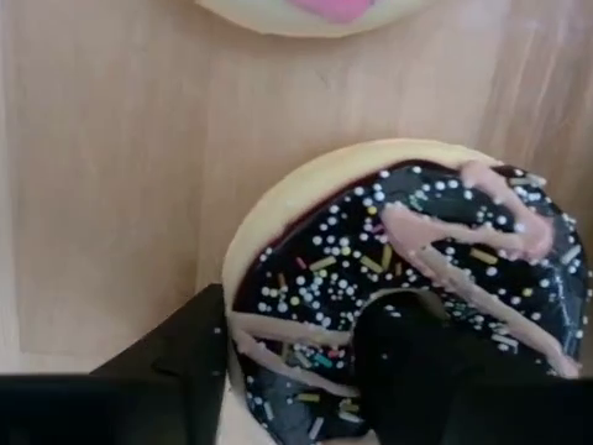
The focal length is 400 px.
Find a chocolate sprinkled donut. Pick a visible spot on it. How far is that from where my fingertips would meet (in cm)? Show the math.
Where the fingertips would meet: at (287, 292), depth ≈ 10.9 cm
Chocolate sprinkled donut: at (341, 257), depth ≈ 7.4 cm
Ahead = object depth − fingertip depth = 7.4 − 10.9 = -3.5 cm
Right of the fingertips ≈ 0.7 cm
Down from the fingertips ≈ -1.2 cm
Distance = √(ahead² + right² + down²) = √((-3.5)² + 0.7² + (-1.2)²) = 3.8 cm
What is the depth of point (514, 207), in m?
0.072
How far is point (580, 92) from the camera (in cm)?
9.6
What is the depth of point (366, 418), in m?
0.084
